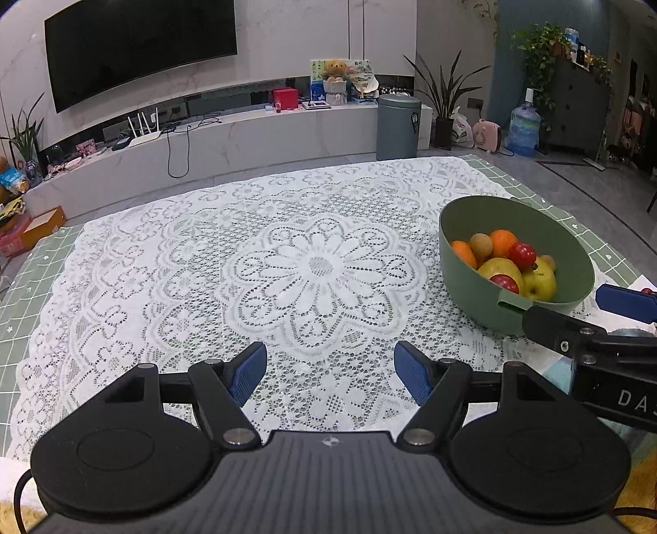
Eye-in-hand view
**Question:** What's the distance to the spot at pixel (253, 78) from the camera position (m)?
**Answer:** Its depth is about 1.557 m.

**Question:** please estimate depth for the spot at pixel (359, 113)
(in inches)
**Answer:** I'd estimate 65.0 in.

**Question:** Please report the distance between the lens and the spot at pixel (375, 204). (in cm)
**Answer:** The camera is 50.2 cm from the spot at pixel (375, 204).

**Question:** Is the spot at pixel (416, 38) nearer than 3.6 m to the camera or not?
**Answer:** Yes

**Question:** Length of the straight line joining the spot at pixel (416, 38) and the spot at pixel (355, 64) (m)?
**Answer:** Straight line: 0.519 m.

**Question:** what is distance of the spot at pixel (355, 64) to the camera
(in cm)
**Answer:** The depth is 162.9 cm.

